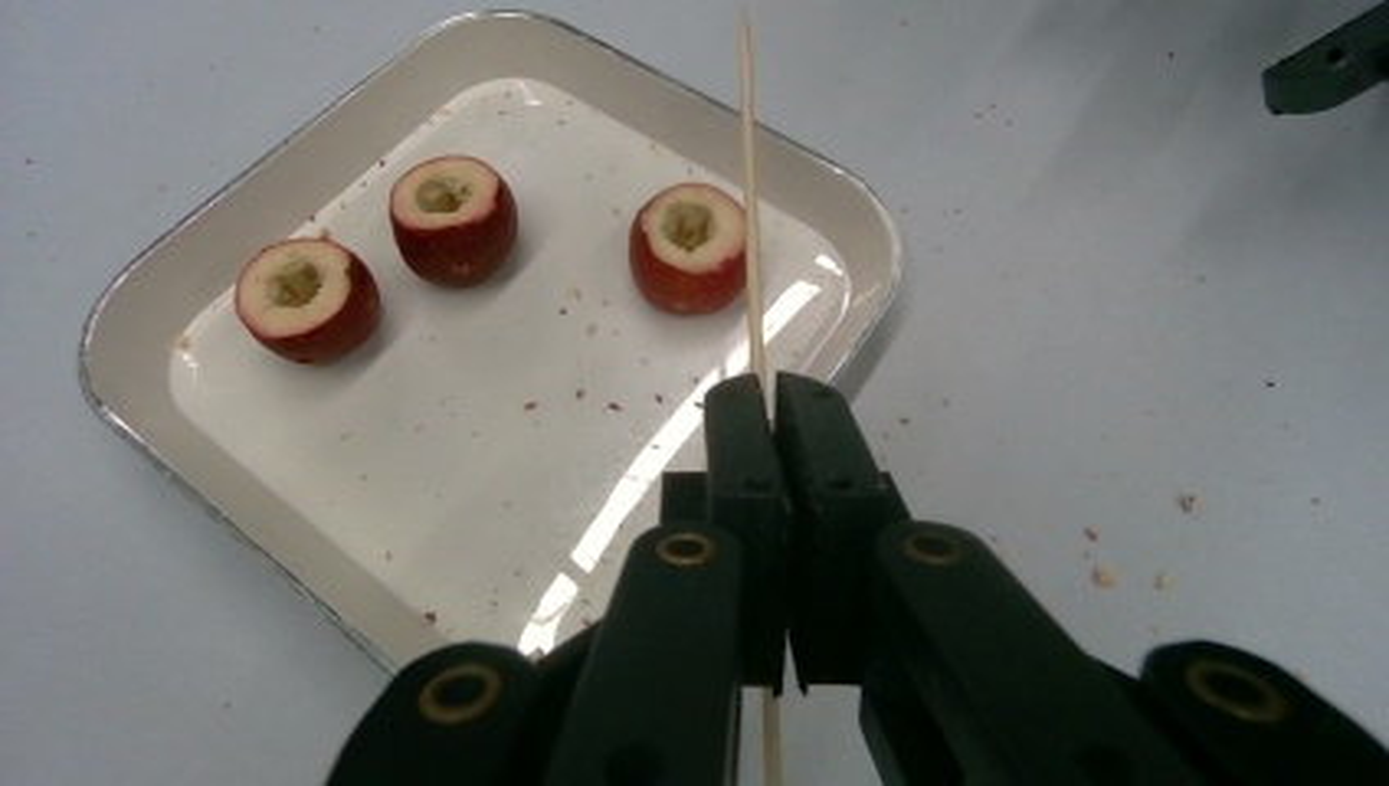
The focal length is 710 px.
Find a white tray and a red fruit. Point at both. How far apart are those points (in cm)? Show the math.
White tray: pixel (430, 469), depth ~ 16.2 cm
Red fruit: pixel (456, 221), depth ~ 16.5 cm
Difference across the image ~ 5.8 cm
Depth difference = 16.5 - 16.2 = 0.3 cm
Distance = sqrt(difference across the image**2 + depth difference**2) = sqrt(5.8**2 + 0.3**2) = 5.8 cm
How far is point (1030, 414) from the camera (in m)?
0.172
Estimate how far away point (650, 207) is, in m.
0.168
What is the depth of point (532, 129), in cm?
20.6
